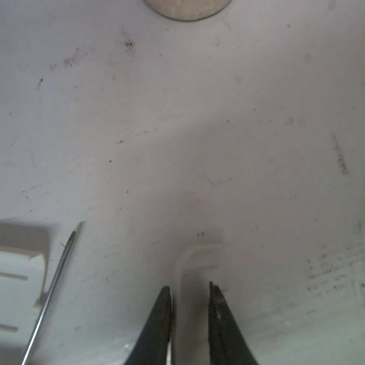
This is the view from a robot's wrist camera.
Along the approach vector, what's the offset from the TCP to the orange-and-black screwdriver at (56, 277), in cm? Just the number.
1.1
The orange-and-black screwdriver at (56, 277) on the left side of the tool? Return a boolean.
true
